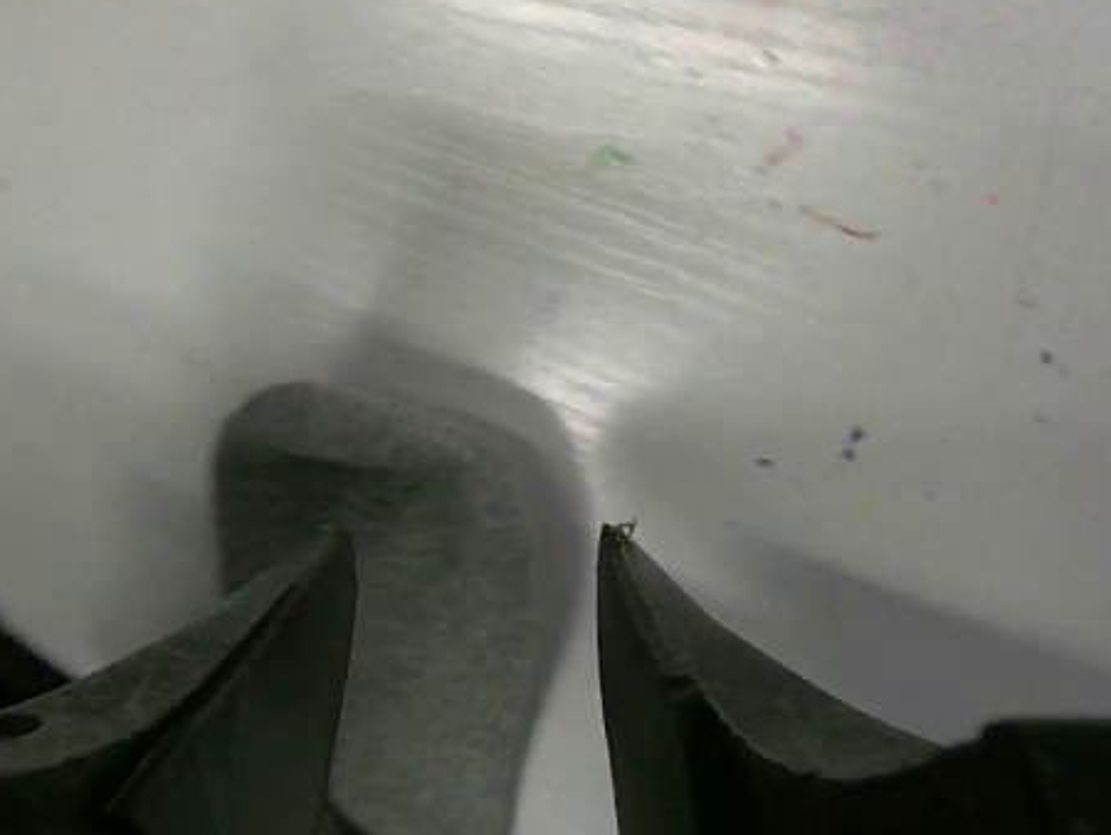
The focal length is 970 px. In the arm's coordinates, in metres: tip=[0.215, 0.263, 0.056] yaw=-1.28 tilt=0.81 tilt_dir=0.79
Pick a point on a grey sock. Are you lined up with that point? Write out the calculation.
Grey sock: at (445, 502)
Going straight down, the gripper lands at: (596, 488)
Gap right in the picture ≈ -0.028 m
Gap up in the picture ≈ -0.004 m
Picture right, in the arm's axes = (cos(yaw), sin(yaw)) = (cos(-1.28), sin(-1.28)) = (0.287, -0.958)
Picture up, in the arm's axes = (-sin(yaw), cos(yaw)) = (0.958, 0.287)
Move = gap right × picture right + gap up × picture up = -0.028 × (0.287, -0.958) + (-0.004) × (0.958, 0.287) = (-0.012, 0.026) m
Target = tip + move = (0.215, 0.263) + (-0.012, 0.026) = (0.203, 0.289) m
Length of the move = √((-0.012)² + 0.026²) = 0.029 m
Lined up (within 0.02 m)? 0.029 ≥ 0.02, so no
